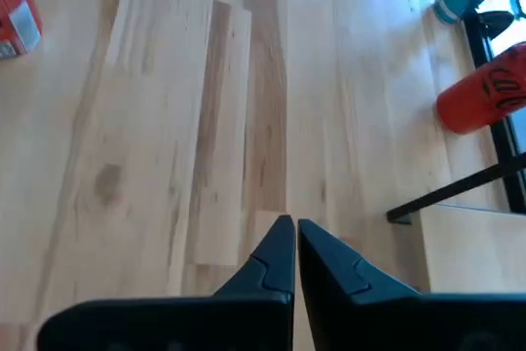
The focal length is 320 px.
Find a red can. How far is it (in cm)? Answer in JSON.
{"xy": [521, 77], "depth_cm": 32.3}
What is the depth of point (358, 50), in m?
0.404
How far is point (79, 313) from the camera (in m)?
0.033
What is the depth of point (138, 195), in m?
0.255
